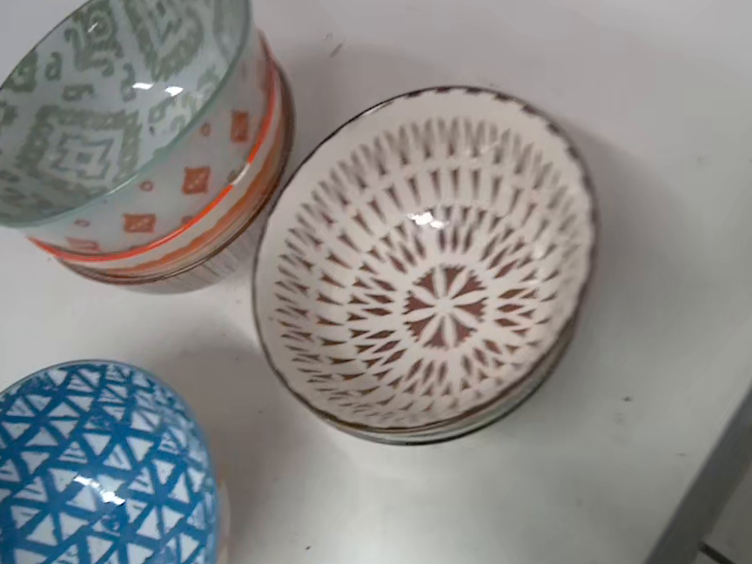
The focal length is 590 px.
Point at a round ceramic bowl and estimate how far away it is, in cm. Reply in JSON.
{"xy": [432, 223], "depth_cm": 23.3}
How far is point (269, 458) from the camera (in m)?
0.251
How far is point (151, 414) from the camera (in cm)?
23.1
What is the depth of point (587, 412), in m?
0.234
